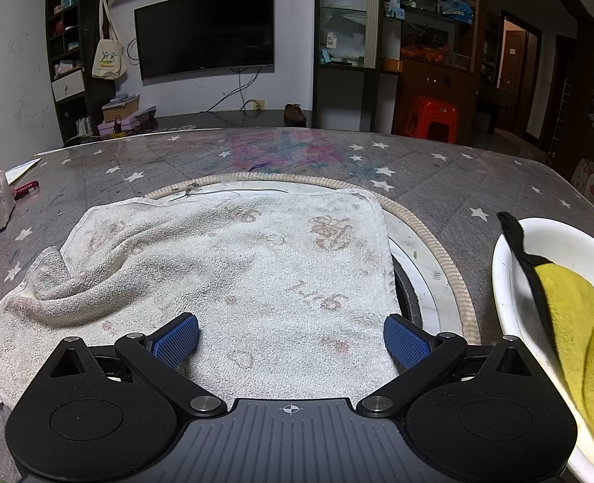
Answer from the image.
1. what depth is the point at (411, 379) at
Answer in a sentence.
Judging by eye, the point at (411, 379) is 2.6 inches from the camera.
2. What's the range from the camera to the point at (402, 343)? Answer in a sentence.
The camera is separated from the point at (402, 343) by 4.7 inches.
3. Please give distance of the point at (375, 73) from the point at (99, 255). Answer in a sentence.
A string stretched from the point at (375, 73) to the point at (99, 255) would measure 73.5 inches.
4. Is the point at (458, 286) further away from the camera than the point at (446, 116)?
No
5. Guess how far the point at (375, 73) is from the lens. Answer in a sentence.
The estimated depth of the point at (375, 73) from the camera is 61.9 inches.
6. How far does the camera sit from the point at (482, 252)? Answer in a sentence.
Looking through the camera, the point at (482, 252) is about 8.2 inches away.
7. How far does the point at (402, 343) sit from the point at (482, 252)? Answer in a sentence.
The point at (482, 252) and the point at (402, 343) sit about 5.7 inches from each other.
